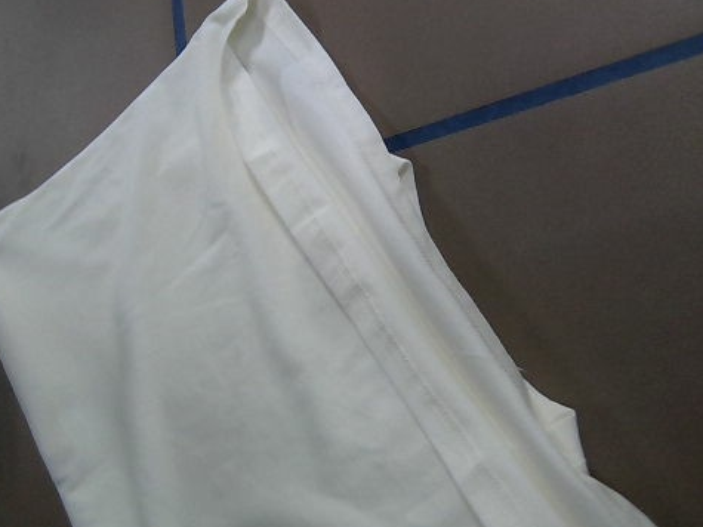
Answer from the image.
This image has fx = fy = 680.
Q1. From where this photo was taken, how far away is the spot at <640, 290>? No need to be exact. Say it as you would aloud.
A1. thirty-two centimetres

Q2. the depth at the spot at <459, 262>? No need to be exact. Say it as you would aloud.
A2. thirty-seven centimetres

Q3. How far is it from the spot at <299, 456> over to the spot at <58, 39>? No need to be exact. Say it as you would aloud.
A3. forty centimetres

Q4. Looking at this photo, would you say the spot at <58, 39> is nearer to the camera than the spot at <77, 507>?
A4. no

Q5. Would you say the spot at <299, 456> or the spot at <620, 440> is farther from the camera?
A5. the spot at <299, 456>

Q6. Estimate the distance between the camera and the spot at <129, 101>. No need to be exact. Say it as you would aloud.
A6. fifty-one centimetres

